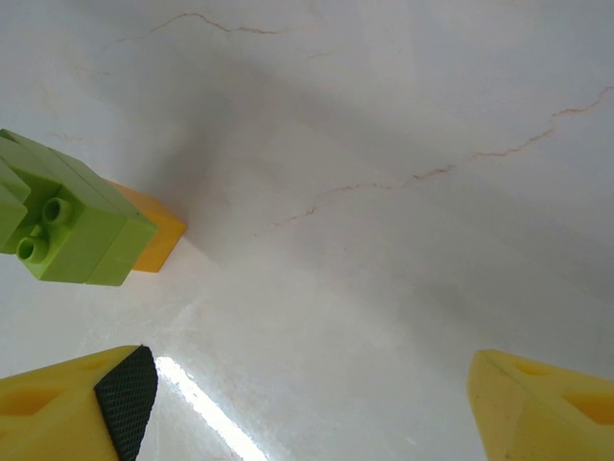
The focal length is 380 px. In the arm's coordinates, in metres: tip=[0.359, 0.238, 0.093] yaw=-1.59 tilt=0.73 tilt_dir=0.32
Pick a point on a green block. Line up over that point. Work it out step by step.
Green block: at (13, 210)
Spot straight below the gripper: (359, 342)
Error right in the picture ≈ -0.093 m
Error up in the picture ≈ 0.043 m
Picture right, in the arm's axes = (cos(yaw), sin(yaw)) = (cos(-1.59), sin(-1.59)) = (-0.019, -1.000)
Picture up, in the arm's axes = (-sin(yaw), cos(yaw)) = (1.000, -0.019)
Move = error right * picture right + error up * picture up = -0.093 * (-0.019, -1.000) + 0.043 * (1.000, -0.019) = (0.045, 0.092) m
Target = tip + move = (0.359, 0.238) + (0.045, 0.092) = (0.404, 0.330) m
Length of the move = sqrt(0.045^2 + 0.092^2) = 0.102 m
Lined up before the move (within 0.02 m)? 0.102 >= 0.02, so no
